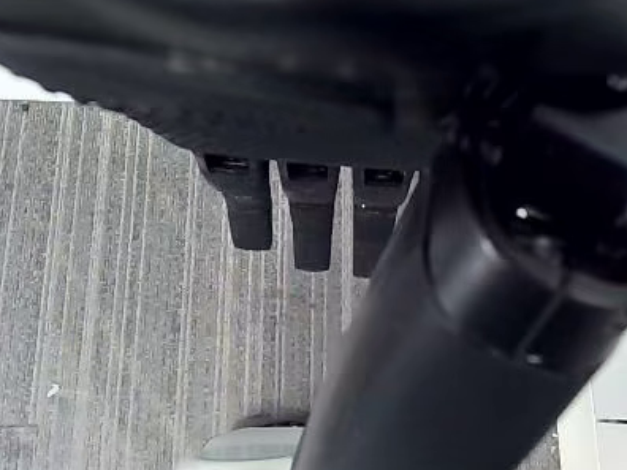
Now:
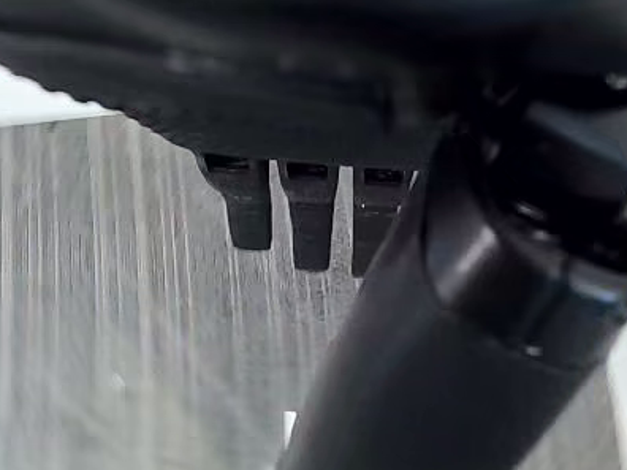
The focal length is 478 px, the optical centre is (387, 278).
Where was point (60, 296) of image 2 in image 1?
[8, 287]
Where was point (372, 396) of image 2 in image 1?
on the gripper
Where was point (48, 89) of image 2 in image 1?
on the gripper
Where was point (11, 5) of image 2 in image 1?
on the gripper
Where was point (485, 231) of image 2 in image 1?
moved
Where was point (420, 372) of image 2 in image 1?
on the gripper
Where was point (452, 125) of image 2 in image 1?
on the gripper
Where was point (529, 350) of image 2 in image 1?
on the gripper
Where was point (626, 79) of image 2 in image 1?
on the gripper
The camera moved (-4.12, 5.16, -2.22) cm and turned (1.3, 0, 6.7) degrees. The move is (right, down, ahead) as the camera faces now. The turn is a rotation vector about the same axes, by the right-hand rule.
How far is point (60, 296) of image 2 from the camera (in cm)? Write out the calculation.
In image 1: (8, 287)
Lens distortion: small
With the camera's turn undone = (8, 287) rotated by (-1.3, 0, -6.7) degrees = (12, 342)
Disparity in x = 12 − 60 = -48 px
Pixels from centre = 12 − 387 = -375 px
Depth = (focal length × move right − pixels from centre × move ahead) ÷ disparity = (478 × (-4.12) − (-375) × (-2.22)) ÷ (-48) = (-1969.36 − 832.5) ÷ (-48) = -2801.86 ÷ (-48) = 58.4 cm
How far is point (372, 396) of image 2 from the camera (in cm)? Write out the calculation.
In image 1: it moves with the camera, so can't triangulate
Depth by eye ≈ 6.8 cm
